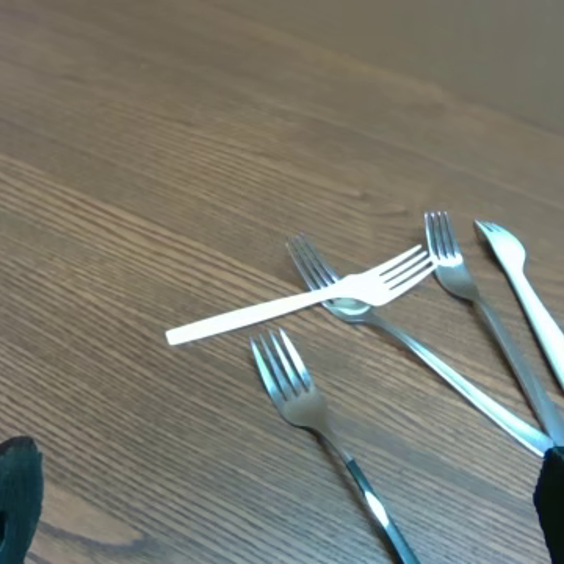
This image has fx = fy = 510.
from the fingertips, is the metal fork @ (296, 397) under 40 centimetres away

Yes

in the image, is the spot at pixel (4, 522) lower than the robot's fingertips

Yes

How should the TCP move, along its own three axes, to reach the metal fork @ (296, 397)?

0.2 centimetres right, 9.4 centimetres down, 13.6 centimetres forward

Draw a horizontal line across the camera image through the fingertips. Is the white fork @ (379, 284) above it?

Yes

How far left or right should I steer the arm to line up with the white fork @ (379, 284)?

5.6 centimetres right

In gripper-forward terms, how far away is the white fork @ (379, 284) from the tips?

About 22.2 centimetres

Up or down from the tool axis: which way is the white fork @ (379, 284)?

Down

